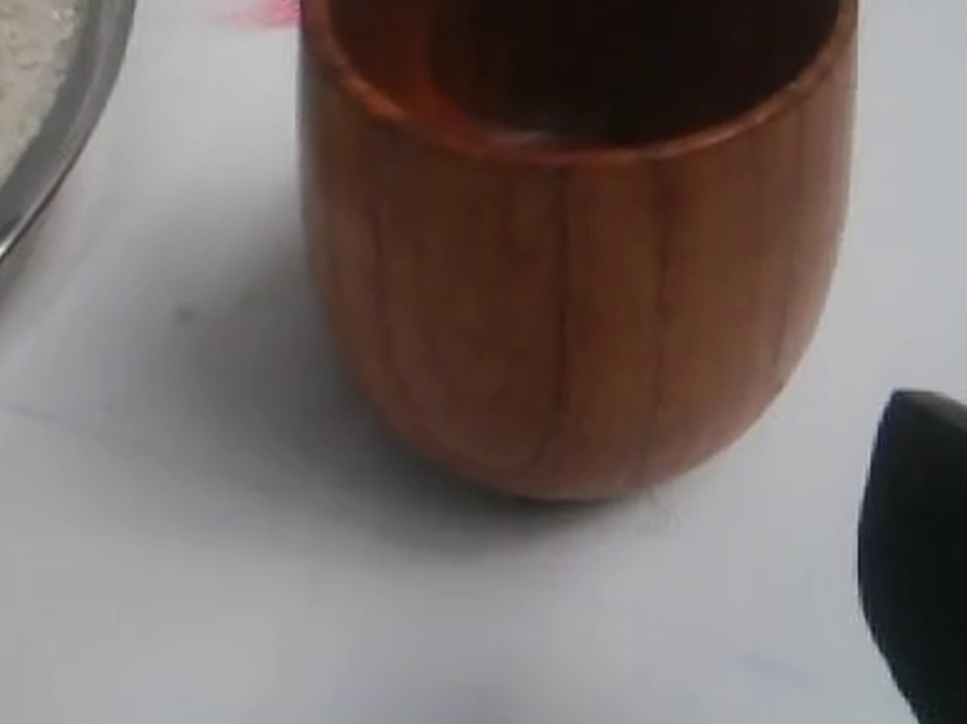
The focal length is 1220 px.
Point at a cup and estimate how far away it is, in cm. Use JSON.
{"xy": [578, 162], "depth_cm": 12.5}
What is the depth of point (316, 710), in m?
0.168
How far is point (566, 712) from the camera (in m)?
0.165
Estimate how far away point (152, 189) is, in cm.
23.6
